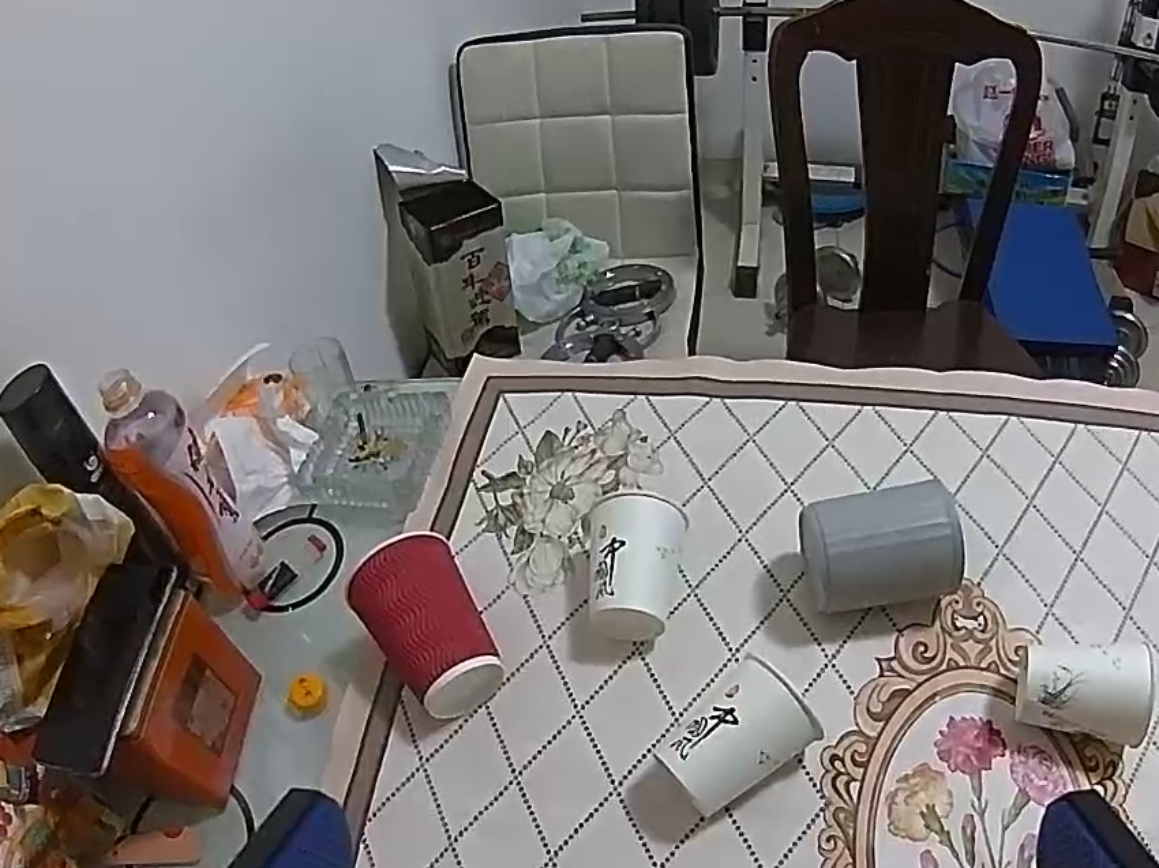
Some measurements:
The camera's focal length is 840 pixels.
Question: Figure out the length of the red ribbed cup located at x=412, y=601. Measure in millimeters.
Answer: roughly 127 mm

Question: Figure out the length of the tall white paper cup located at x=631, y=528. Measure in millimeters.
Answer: roughly 103 mm

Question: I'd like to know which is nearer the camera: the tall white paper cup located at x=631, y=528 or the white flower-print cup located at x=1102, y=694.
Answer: the white flower-print cup

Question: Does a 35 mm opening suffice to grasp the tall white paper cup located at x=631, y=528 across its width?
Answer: no

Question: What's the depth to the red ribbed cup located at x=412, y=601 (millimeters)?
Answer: roughly 526 mm

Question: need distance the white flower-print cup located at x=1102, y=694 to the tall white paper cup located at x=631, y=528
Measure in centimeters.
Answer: roughly 32.9 cm

